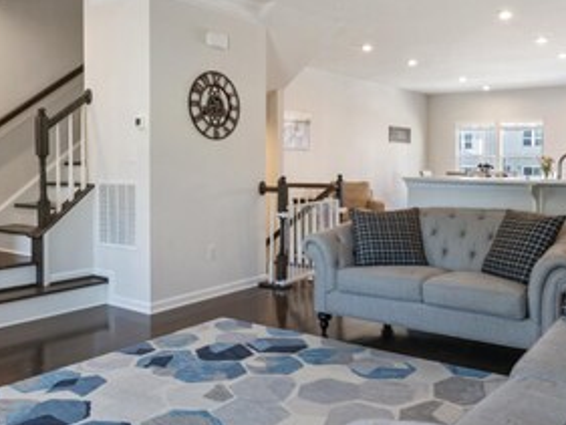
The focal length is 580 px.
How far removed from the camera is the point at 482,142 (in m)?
12.4

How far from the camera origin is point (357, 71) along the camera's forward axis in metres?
9.90

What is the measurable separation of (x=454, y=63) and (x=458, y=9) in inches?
131

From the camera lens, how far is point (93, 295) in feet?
17.0

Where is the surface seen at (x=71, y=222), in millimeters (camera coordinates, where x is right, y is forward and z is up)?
(-1809, 5219, -63)

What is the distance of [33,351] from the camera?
400 cm

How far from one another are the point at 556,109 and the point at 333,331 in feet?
30.1

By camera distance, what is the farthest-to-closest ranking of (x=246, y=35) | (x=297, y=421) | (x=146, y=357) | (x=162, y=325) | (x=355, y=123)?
(x=355, y=123)
(x=246, y=35)
(x=162, y=325)
(x=146, y=357)
(x=297, y=421)

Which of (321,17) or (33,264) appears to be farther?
(321,17)

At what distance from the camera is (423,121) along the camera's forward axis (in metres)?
12.9

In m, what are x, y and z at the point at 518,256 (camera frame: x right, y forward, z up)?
(1.54, 3.68, -0.28)

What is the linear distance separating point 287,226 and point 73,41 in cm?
319

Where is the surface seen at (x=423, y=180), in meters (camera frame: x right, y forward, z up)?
(1.52, 6.06, 0.36)

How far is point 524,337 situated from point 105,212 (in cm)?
359

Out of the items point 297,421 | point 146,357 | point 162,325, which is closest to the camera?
point 297,421

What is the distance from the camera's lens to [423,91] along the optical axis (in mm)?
12462

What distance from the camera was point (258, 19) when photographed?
5.76 metres

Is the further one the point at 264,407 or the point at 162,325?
the point at 162,325

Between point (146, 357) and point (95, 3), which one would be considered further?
point (95, 3)

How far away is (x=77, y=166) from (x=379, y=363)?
3.68 meters

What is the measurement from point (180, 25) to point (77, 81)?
2027 millimetres

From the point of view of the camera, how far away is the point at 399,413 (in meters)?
2.91

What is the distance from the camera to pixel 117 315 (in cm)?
488
